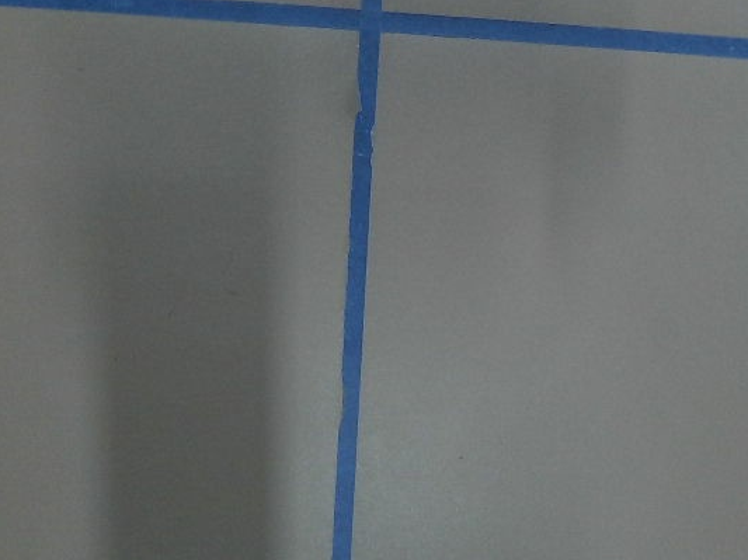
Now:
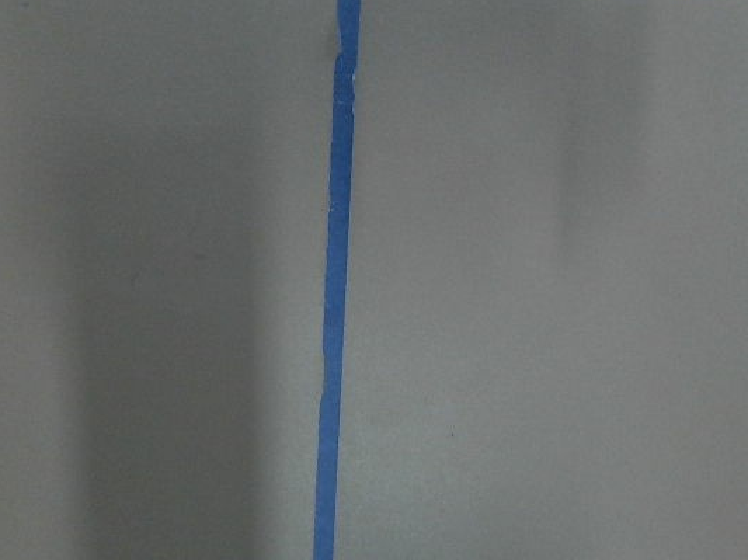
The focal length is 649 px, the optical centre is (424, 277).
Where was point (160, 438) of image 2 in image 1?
[191, 461]
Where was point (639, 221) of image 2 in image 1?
[629, 259]
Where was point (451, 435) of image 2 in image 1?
[459, 458]
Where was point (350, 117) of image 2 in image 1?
[368, 167]
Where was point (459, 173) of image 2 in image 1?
[466, 217]
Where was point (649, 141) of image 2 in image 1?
[637, 187]
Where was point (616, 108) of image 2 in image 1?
[607, 159]
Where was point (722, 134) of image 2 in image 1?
[703, 181]
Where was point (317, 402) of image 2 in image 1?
[336, 426]
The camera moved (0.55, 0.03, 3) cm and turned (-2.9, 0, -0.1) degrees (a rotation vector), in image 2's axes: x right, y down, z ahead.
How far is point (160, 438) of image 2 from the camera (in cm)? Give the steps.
Same point in image 1: (191, 461)
Lens distortion: small
With the camera's turn undone = (191, 461) rotated by (2.9, 0, 0.1) degrees = (194, 426)
Parallax in x = 194 - 160 = 34 px
Pixels from centre = 194 - 424 = -230 px
Depth = (focal length · move right - pixels from centre · move ahead) / parallax = (649 · 0.55 - (-230) · 3) / 34 = (356.95 - (-690)) / 34 = 1046.95 / 34 = 30.8 cm
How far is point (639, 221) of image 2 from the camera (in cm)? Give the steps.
Same point in image 1: (629, 259)
Lens distortion: small
With the camera's turn undone = (629, 259) rotated by (2.9, 0, 0.1) degrees = (630, 226)
Parallax in x = 630 - 639 = -9 px, too small to triangulate
Estimated depth ≈ 30.6 cm
